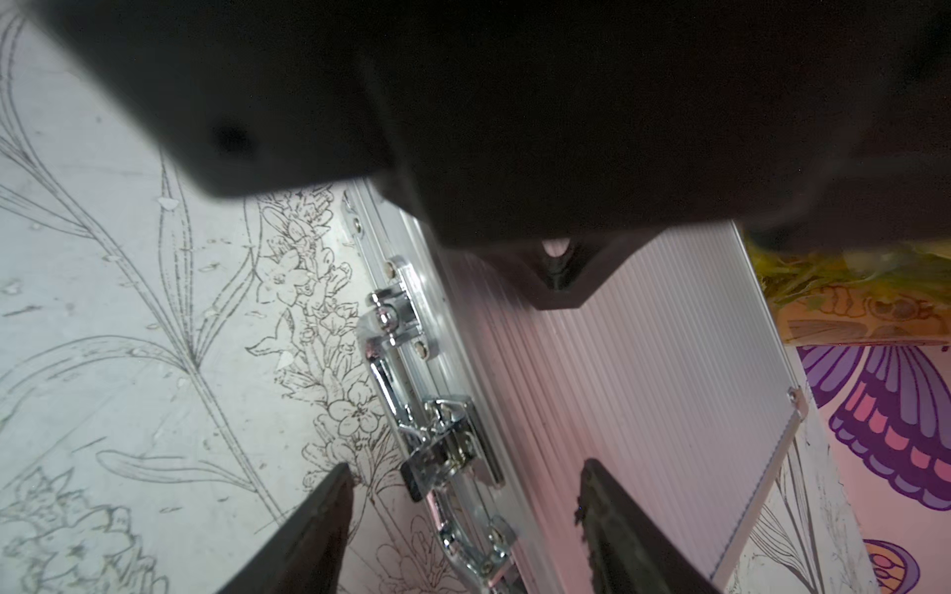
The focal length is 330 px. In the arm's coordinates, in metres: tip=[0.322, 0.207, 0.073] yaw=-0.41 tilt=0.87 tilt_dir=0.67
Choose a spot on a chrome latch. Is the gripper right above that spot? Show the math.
Chrome latch: at (444, 446)
Spot straight below the gripper: (398, 448)
Error right in the picture ≈ 0.003 m
Error up in the picture ≈ 0.006 m
Picture right, in the arm's axes = (cos(yaw), sin(yaw)) = (cos(-0.41), sin(-0.41)) = (0.917, -0.399)
Picture up, in the arm's axes = (-sin(yaw), cos(yaw)) = (0.399, 0.917)
Move = error right * picture right + error up * picture up = 0.003 * (0.917, -0.399) + 0.006 * (0.399, 0.917) = (0.005, 0.004) m
Goal = tip + move = (0.322, 0.207) + (0.005, 0.004) = (0.327, 0.211) m
Length of the move = sqrt(0.005^2 + 0.004^2) = 0.006 m
Lined up (within 0.02 m)? 0.006 < 0.02, so yes
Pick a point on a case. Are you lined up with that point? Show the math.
Case: at (649, 380)
Spot straight below the gripper: (398, 448)
Error right in the picture ≈ 0.090 m
Error up in the picture ≈ 0.028 m
Picture right, in the arm's axes = (cos(yaw), sin(yaw)) = (cos(-0.41), sin(-0.41)) = (0.917, -0.399)
Picture up, in the arm's axes = (-sin(yaw), cos(yaw)) = (0.399, 0.917)
Move = error right * picture right + error up * picture up = 0.090 * (0.917, -0.399) + 0.028 * (0.399, 0.917) = (0.094, -0.010) m
Goal = tip + move = (0.322, 0.207) + (0.094, -0.010) = (0.416, 0.197) m
Length of the move = sqrt(0.094^2 + (-0.010)^2) = 0.095 m
Lined up (within 0.02 m)? 0.095 >= 0.02, so no
